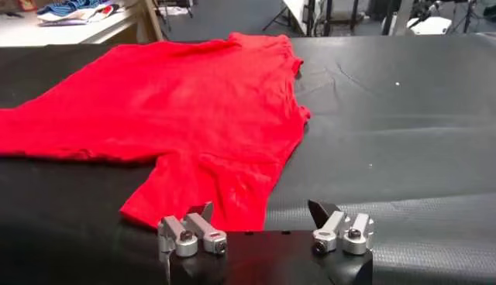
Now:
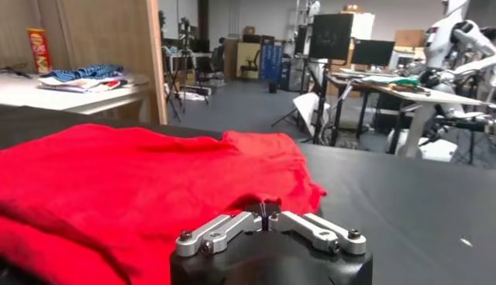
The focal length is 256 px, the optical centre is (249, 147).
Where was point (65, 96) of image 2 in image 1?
[72, 30]
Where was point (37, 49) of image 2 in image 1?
out of view
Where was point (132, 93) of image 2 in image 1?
[128, 16]
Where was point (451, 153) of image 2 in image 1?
[444, 30]
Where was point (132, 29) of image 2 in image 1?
out of view
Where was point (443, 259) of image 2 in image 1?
[384, 94]
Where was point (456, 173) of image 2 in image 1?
[413, 42]
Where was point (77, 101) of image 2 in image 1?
[85, 33]
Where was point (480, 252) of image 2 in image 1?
[408, 87]
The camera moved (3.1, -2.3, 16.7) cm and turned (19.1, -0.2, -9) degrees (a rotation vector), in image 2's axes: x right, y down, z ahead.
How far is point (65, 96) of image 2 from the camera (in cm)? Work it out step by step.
Match in image 1: (72, 30)
Lens distortion: small
Without the rotation = (72, 30) rotated by (-19.1, 0.2, 9) degrees = (103, 100)
Parallax in x = 103 - 65 = 38 px
Pixels from centre = 103 - 249 = -146 px
Depth = (focal length · move right - pixels from centre · move ahead) / parallax = (256 · 3.1 - (-146) · 16.7) / 38 = (793.6 - (-2438.2)) / 38 = 3231.8 / 38 = 85.0 cm
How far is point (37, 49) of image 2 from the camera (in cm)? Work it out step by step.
Match in image 1: out of view, so can't triangulate
Depth by eye ≈ 120.5 cm
